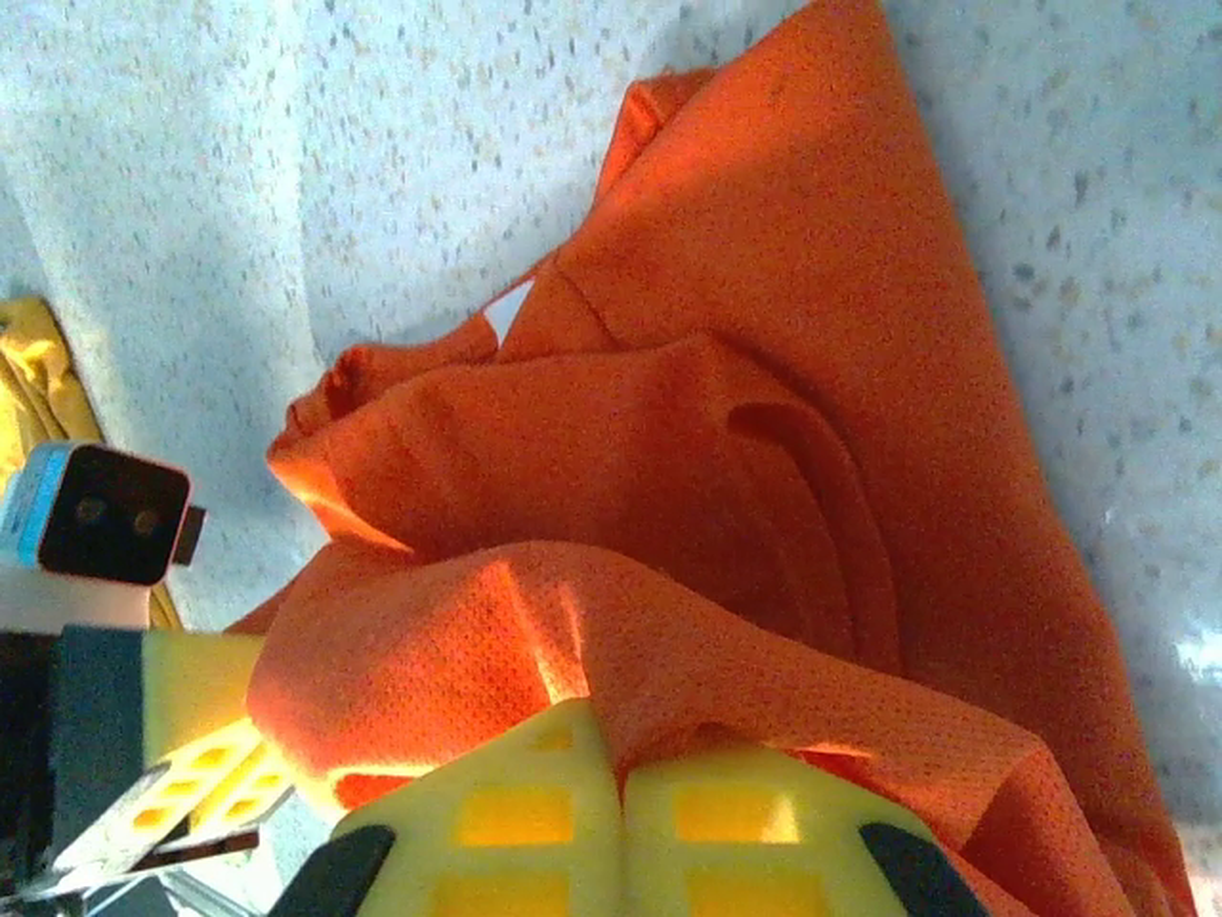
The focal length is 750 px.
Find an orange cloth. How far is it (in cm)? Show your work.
Pixel: (732, 495)
Endpoints: (268, 735), (1031, 447)
Apparent size = √((1031 - 268)² + (735 - 447)²) = 816 px
Physical size ≈ 16.5 cm
Depth = focal length × physical size / apparent size = 750 × 16.5 / 816 = 15.2 cm
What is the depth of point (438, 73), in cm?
19.4
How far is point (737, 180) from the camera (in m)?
0.149
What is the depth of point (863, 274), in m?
0.142
